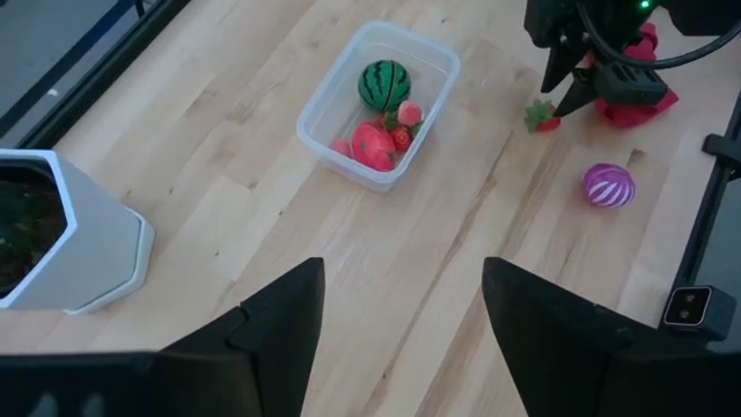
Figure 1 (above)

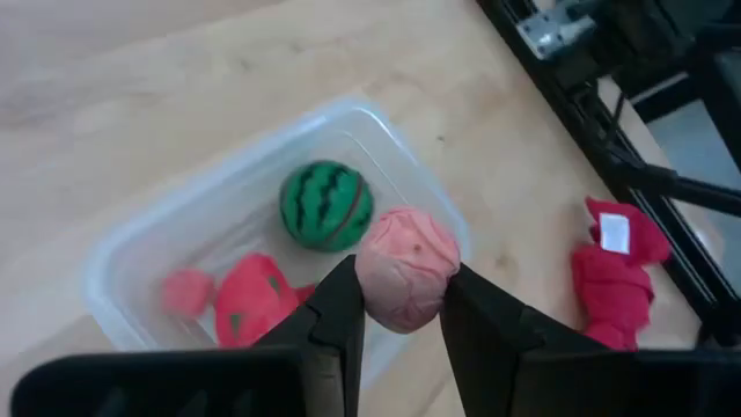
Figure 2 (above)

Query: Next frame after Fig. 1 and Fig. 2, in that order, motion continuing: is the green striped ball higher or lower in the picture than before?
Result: Lower
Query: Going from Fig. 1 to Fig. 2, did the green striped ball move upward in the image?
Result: No
